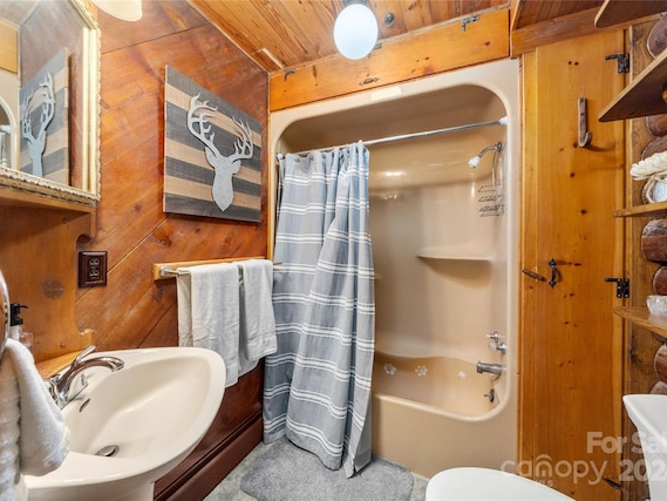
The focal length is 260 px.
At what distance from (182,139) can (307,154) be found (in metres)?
0.72

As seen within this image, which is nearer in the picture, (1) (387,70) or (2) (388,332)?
(1) (387,70)

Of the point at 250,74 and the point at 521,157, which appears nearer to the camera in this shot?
the point at 521,157

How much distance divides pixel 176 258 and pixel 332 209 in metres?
0.82

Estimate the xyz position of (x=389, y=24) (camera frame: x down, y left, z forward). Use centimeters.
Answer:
(-115, -29, 134)

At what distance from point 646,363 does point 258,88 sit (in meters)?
2.26

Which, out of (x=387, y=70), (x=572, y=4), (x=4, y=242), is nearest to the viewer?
(x=4, y=242)

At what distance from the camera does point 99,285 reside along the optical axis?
90cm

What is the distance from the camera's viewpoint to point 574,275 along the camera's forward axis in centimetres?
110

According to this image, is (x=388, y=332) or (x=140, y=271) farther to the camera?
(x=388, y=332)

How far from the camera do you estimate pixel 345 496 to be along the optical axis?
1205 millimetres

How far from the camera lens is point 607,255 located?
1.07 m

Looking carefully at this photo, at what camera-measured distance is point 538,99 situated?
3.79 feet

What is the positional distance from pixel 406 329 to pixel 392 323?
0.37 feet

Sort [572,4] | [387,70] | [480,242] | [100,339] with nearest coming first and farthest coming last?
1. [100,339]
2. [572,4]
3. [387,70]
4. [480,242]

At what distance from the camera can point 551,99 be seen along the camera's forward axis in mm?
1141

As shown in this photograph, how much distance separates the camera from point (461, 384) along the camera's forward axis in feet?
5.64

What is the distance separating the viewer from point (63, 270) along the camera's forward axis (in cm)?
80

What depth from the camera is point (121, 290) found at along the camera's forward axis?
3.18ft

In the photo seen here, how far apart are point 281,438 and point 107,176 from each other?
1.59 m

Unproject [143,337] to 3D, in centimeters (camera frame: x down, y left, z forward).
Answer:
(34, 75, 103)

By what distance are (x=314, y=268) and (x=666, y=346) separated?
4.72 feet

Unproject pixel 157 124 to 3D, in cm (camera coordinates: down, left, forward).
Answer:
(-52, 72, 108)
